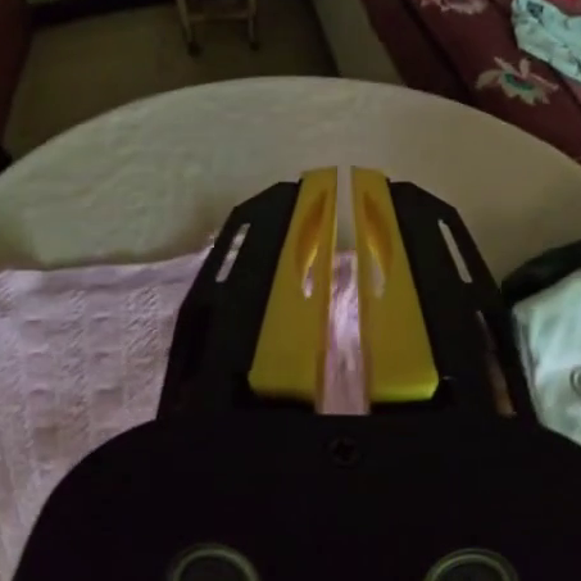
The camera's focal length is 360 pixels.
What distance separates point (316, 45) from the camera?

111.3 centimeters.

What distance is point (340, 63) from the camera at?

91.6 centimeters.

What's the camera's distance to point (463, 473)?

4.9 centimeters.

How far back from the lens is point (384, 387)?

6.6 centimeters.

